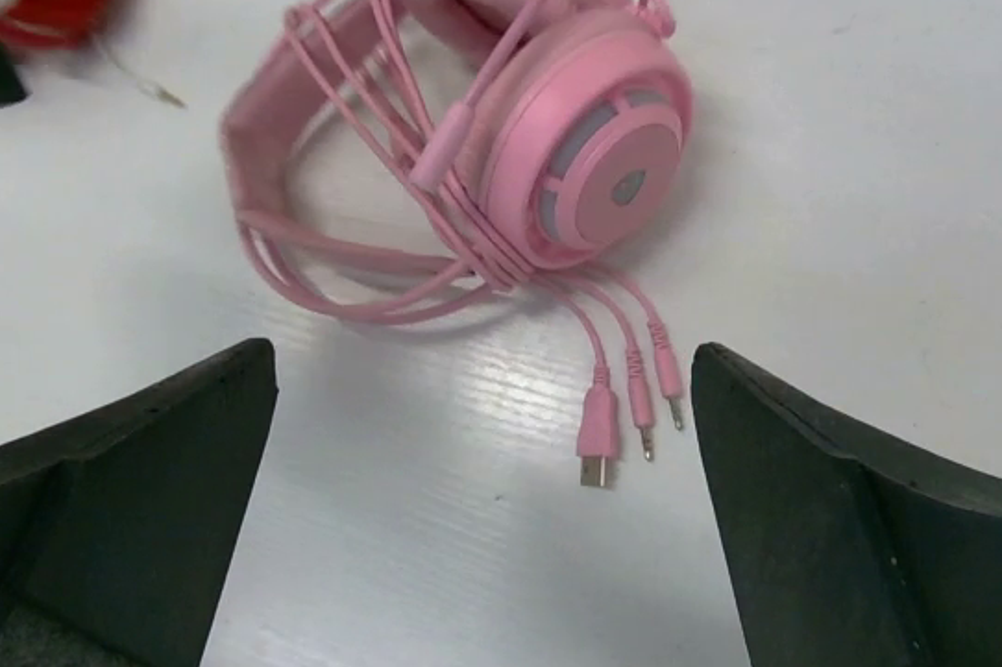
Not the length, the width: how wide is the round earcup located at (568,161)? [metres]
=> 0.091 m
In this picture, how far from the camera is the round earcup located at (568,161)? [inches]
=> 10.1 in
